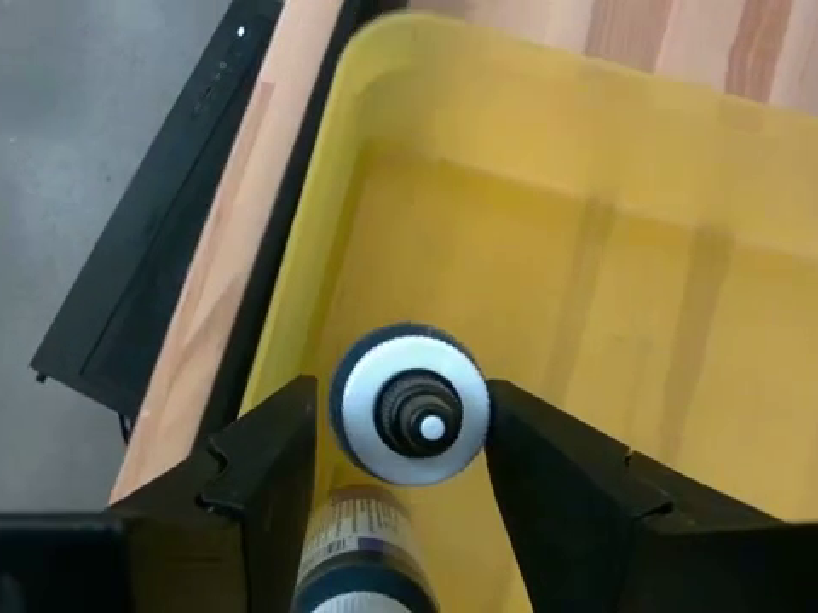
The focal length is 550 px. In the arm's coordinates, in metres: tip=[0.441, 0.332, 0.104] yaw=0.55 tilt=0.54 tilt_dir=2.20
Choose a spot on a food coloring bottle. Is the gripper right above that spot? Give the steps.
Food coloring bottle: pixel (406, 409)
Where the gripper would land: (411, 407)
Offset right in the picture: about -0.001 m
Offset up in the picture: about 0.000 m
Picture right, in the arm's axes = (cos(yaw), sin(yaw)) = (cos(0.55), sin(0.55)) = (0.853, 0.523)
Picture up, in the arm's axes = (-sin(yaw), cos(yaw)) = (-0.523, 0.853)
Move = offset right * picture right + offset up * picture up = -0.001 * (0.853, 0.523) + 0.000 * (-0.523, 0.853) = (-0.001, -0.001) m
Target = tip + move = (0.441, 0.332) + (-0.001, -0.001) = (0.440, 0.331) m
Length of the move = sqrt((-0.001)^2 + (-0.001)^2) = 0.001 m
Lined up (within 0.02 m)? 0.001 < 0.02, so yes
